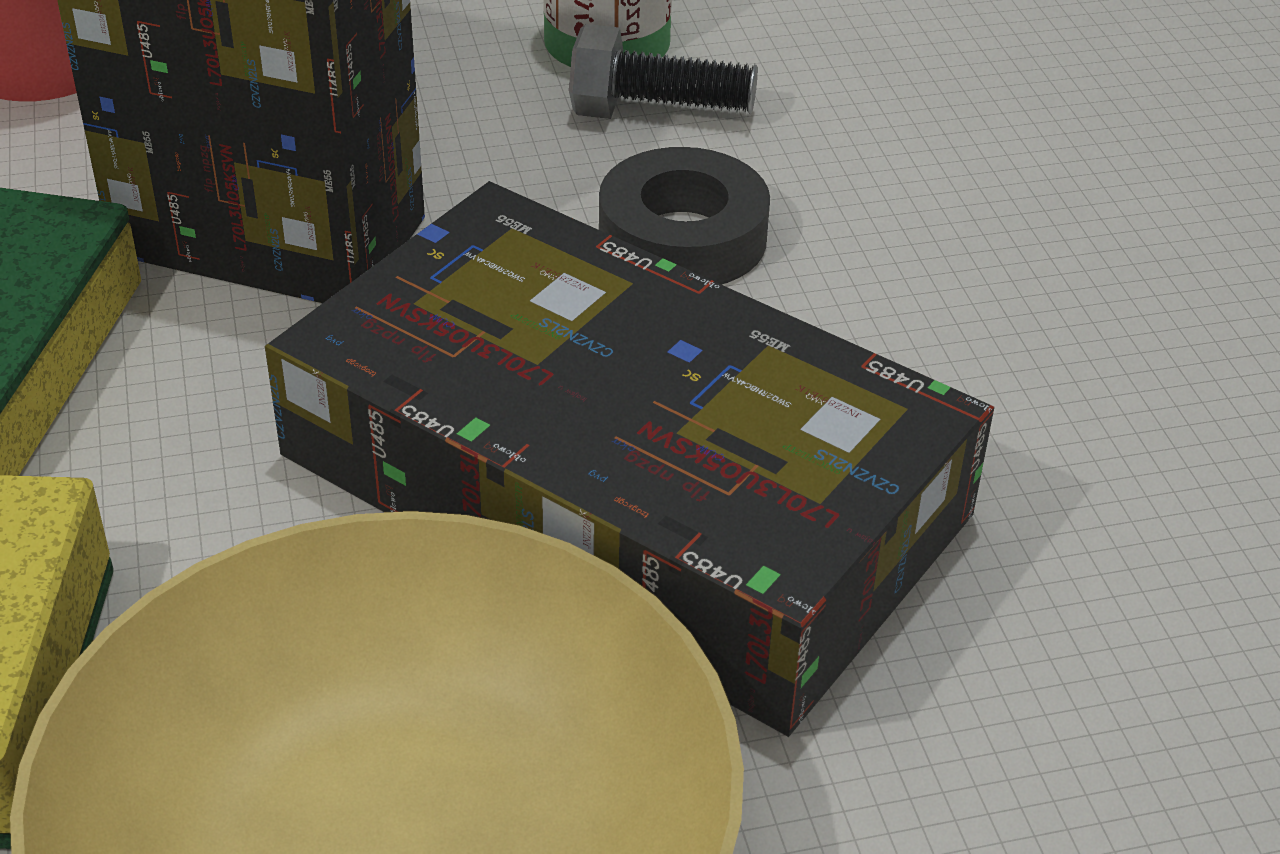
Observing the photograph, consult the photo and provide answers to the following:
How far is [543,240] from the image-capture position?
0.621 m

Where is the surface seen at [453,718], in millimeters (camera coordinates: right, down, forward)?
(-52, 81, 528)

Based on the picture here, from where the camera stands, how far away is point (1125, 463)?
24.27 inches

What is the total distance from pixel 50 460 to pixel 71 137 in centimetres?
18.6

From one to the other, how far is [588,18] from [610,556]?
0.310m

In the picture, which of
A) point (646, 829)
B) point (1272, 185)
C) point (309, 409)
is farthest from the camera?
point (1272, 185)

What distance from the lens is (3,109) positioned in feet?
2.478

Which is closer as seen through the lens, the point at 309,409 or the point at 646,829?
the point at 646,829

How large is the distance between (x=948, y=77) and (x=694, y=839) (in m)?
0.417

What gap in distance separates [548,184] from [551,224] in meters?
0.102

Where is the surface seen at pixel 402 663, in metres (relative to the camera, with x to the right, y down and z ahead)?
(-0.067, 0.067, 0.536)

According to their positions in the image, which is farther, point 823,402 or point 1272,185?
point 1272,185

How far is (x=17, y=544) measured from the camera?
526 mm

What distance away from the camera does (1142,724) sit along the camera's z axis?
0.537 m

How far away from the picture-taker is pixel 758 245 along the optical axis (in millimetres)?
685

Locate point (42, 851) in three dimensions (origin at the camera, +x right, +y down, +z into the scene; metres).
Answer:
(-0.145, 0.103, 0.459)

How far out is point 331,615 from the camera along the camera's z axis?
0.536 metres

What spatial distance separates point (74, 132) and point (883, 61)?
1.085 ft

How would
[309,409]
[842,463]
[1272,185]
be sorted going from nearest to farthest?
[842,463], [309,409], [1272,185]

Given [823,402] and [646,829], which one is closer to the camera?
[646,829]

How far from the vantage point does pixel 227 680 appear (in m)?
0.522

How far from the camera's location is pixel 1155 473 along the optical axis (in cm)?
61.3

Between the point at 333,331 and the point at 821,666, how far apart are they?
0.183 m
